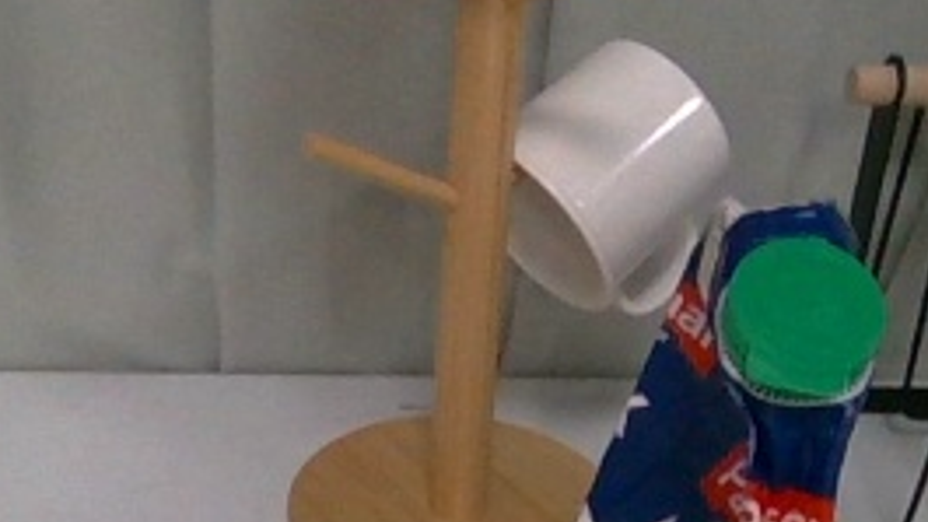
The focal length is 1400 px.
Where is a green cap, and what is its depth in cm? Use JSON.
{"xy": [803, 310], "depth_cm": 26.8}
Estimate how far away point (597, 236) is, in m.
0.46
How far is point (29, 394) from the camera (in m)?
0.61
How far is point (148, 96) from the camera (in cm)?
53.6
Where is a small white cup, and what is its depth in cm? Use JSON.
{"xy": [621, 145], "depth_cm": 45.9}
